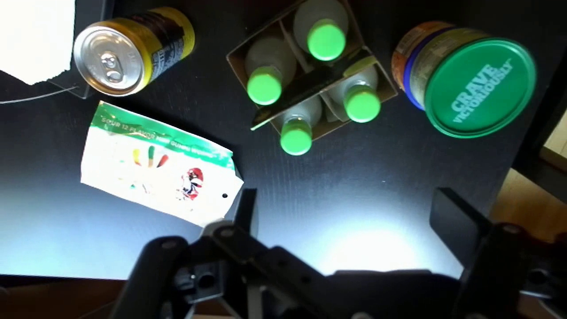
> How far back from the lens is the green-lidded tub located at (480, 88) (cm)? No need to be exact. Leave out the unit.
28
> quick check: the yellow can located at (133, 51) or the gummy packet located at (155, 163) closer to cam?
yellow can
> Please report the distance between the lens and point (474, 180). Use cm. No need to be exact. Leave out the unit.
47
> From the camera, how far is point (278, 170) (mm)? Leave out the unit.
473
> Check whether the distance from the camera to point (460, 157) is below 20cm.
no
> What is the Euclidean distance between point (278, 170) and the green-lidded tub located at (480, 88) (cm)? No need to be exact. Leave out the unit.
27
